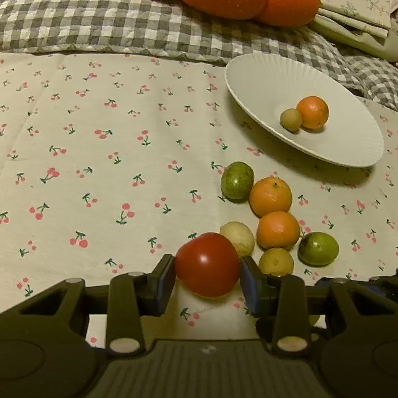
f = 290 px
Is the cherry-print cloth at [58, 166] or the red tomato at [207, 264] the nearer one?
the red tomato

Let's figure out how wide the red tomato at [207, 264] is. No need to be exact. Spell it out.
thirty-four millimetres

